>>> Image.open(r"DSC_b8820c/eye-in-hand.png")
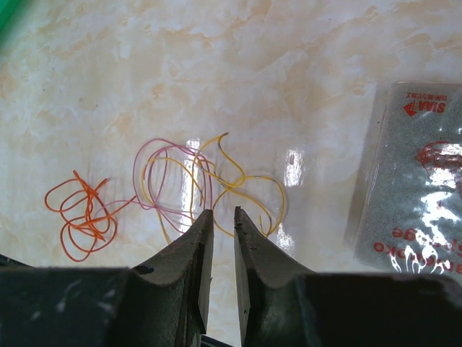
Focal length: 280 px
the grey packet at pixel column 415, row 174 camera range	16 centimetres.
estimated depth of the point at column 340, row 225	20 centimetres.
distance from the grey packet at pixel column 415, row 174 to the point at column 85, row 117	29 centimetres.
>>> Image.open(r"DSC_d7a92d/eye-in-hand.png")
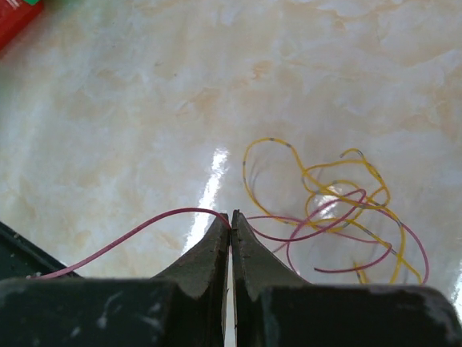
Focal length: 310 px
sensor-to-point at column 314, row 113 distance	21 centimetres.
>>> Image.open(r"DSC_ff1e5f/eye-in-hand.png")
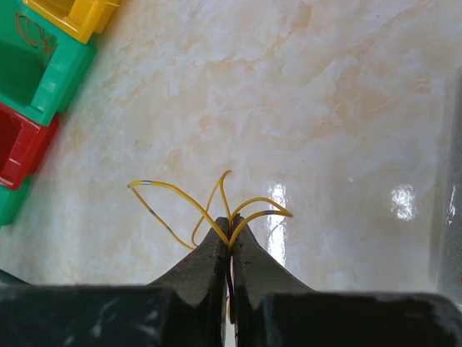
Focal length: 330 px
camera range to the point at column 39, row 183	49 centimetres.
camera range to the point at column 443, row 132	17 centimetres.
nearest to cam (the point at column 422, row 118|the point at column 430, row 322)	The point at column 430, row 322.
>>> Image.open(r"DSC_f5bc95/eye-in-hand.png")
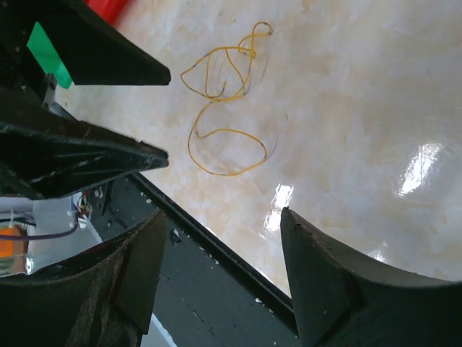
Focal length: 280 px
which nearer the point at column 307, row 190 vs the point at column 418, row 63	The point at column 418, row 63.
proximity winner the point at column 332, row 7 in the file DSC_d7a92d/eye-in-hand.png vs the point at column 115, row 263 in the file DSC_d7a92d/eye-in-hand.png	The point at column 332, row 7 in the file DSC_d7a92d/eye-in-hand.png.
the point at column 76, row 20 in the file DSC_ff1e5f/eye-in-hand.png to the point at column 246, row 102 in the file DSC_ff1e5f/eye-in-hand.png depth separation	10 centimetres.
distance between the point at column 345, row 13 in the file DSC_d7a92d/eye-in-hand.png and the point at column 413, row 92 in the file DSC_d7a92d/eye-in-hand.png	7 centimetres.
